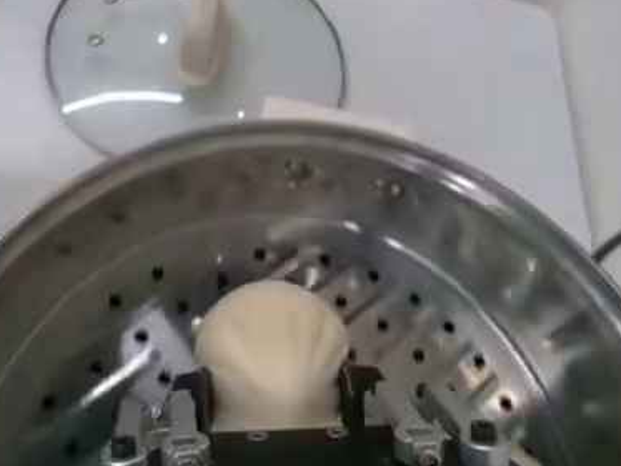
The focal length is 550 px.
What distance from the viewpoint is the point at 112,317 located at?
0.25m

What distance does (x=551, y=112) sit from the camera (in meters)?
0.59

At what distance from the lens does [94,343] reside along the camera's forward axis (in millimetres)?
243

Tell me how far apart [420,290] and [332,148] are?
90 mm

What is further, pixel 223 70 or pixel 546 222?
pixel 223 70

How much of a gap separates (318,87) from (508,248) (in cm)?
34.9

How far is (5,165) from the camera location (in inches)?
17.15

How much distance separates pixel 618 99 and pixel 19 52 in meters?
0.55

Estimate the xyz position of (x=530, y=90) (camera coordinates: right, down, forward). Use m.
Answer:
(0.227, -0.148, 0.606)

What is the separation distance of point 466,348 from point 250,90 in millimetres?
350

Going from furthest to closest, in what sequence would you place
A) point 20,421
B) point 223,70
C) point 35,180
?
point 223,70
point 35,180
point 20,421

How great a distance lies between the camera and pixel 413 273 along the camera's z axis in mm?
294

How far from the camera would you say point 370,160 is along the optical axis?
0.26 meters

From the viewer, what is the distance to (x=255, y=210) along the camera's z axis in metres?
0.28

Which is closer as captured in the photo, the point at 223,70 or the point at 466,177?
the point at 466,177

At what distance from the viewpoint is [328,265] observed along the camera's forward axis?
292mm

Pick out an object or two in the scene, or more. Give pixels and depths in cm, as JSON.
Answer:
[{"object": "smooth cream baozi", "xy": [270, 353], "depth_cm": 23.3}]

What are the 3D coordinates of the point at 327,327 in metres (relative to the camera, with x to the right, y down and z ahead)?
(0.007, 0.041, 0.241)
